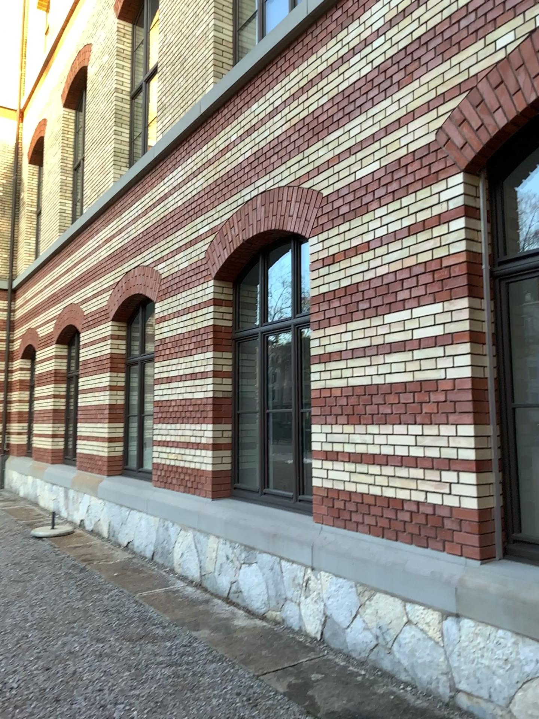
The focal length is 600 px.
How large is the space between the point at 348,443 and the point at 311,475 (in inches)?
21.0

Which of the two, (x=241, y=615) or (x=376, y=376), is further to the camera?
(x=241, y=615)

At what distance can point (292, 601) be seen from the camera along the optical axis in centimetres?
466

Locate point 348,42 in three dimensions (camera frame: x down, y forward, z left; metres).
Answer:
(-2.43, 4.68, -0.63)

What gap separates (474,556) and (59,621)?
3.28m

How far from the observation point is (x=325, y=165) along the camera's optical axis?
15.8ft

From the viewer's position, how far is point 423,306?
389 centimetres

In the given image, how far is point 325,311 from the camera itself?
15.6 ft

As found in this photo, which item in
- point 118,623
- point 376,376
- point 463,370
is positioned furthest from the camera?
point 118,623

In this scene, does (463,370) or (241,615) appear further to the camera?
(241,615)

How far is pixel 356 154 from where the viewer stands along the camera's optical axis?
4.53 m

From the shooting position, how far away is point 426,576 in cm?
362

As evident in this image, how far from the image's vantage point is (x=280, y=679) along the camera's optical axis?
379 centimetres

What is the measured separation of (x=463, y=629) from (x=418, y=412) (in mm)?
1283

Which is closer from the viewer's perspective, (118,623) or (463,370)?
(463,370)

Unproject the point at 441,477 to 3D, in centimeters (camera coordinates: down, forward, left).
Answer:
(79, 373, -108)

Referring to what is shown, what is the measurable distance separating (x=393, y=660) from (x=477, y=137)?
3298mm

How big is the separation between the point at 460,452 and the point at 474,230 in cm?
139

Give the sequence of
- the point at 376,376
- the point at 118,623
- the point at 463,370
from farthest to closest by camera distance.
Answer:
the point at 118,623
the point at 376,376
the point at 463,370

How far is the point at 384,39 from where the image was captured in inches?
172

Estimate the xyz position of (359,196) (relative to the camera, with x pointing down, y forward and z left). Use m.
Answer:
(-1.17, 4.47, -0.68)

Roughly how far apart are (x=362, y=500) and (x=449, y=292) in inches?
62.6

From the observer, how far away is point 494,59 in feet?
11.6
